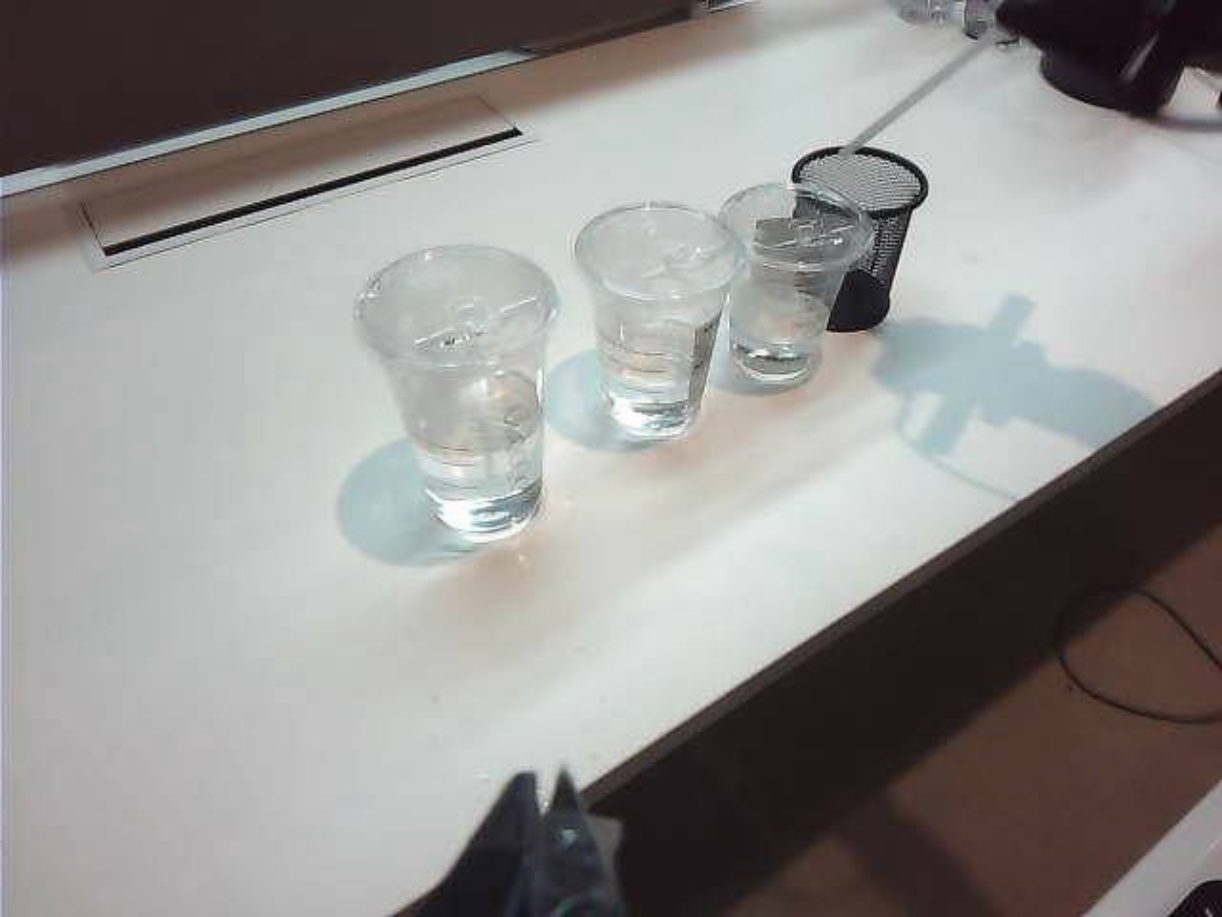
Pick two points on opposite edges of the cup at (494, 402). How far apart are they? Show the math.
Real span ≈ 15.6 cm
Endpoints: (430, 248), (538, 505)
Apparent span = √((538 - 430)² + (505 - 248)²) = 279 px
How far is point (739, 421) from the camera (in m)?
0.572
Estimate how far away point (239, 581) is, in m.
0.479
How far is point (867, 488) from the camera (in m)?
0.534
